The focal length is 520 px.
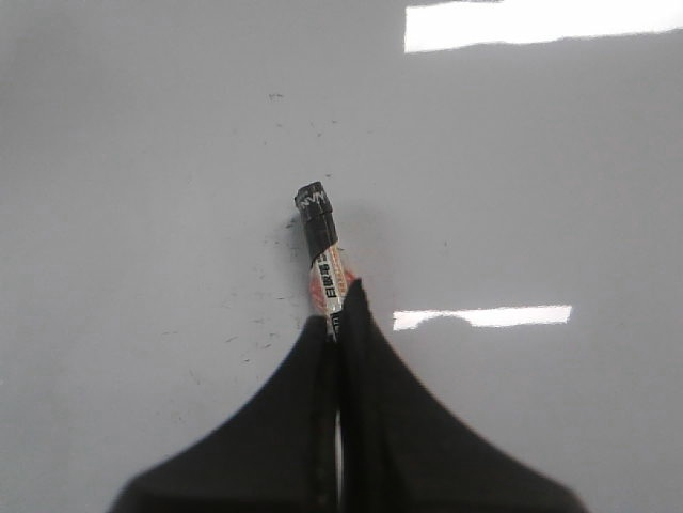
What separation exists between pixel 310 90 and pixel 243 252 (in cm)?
12.2

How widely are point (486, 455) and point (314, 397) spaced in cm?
2.9

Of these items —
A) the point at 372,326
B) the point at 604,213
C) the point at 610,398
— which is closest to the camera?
the point at 372,326

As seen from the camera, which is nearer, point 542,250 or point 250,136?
point 542,250

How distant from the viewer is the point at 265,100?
365 millimetres

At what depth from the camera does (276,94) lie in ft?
1.200

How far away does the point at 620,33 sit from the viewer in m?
0.362

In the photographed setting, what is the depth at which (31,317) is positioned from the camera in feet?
1.118

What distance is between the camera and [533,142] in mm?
350

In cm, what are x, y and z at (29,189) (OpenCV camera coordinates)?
(-21.4, -2.9, 36.0)

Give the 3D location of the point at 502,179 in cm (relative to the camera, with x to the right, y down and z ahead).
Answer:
(10.5, -3.5, 34.6)

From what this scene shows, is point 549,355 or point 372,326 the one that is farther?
point 549,355

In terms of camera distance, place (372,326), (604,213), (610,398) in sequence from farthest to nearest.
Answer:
(604,213) → (610,398) → (372,326)

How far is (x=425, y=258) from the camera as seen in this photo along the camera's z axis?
0.337 meters

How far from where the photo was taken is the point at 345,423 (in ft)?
0.341

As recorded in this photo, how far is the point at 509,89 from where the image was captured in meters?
0.358

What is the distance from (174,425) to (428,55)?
29.4 centimetres

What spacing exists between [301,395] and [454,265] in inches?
10.31

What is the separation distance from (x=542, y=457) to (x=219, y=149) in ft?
0.921

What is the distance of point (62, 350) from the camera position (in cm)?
33.5

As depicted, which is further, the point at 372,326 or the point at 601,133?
the point at 601,133

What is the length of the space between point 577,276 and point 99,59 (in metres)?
0.359

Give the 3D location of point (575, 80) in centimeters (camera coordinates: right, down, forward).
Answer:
(15.8, -10.3, 35.7)
